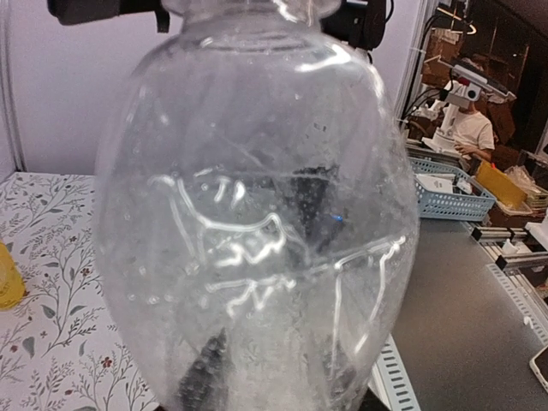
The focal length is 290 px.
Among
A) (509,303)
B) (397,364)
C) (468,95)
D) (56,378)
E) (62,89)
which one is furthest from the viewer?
(468,95)

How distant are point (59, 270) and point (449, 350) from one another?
0.609 metres

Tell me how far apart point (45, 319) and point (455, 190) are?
3.062ft

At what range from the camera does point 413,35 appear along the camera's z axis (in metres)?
0.562

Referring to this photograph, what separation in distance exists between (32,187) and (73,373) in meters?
0.502

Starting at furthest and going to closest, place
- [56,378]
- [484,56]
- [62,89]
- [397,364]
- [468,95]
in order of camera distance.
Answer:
[484,56]
[468,95]
[62,89]
[397,364]
[56,378]

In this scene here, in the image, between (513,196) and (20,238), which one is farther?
(513,196)

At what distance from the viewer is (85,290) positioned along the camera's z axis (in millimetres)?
350

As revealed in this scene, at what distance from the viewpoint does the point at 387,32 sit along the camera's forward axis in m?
0.561

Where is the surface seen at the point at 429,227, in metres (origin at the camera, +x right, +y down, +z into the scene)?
(0.382, 0.061, 0.633)

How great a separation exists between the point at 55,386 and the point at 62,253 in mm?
238

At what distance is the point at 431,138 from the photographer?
121.9cm

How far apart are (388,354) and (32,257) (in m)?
0.569

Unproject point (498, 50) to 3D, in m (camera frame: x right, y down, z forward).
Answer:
(3.334, -2.223, 2.970)

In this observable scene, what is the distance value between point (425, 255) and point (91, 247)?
63.0 cm

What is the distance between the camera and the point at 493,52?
2.999 meters

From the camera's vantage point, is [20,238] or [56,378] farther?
[20,238]

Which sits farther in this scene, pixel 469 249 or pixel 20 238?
pixel 469 249

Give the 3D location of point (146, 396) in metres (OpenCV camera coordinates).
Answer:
(-0.135, 0.211, 0.250)

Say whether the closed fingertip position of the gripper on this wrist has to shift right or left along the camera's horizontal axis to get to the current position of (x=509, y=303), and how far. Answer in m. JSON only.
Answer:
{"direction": "right", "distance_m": 0.480}

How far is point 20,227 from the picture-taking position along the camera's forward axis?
16.49 inches

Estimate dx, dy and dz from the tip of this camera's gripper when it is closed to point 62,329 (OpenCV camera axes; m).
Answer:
(-0.271, 0.113, 0.193)

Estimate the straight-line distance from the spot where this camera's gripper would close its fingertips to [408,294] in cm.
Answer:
42.5

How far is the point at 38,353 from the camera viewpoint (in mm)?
248

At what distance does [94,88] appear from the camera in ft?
1.846

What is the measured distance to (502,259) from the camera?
1.721 feet

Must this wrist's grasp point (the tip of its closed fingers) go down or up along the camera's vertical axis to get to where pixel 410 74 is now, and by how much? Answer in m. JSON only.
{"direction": "up", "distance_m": 0.360}
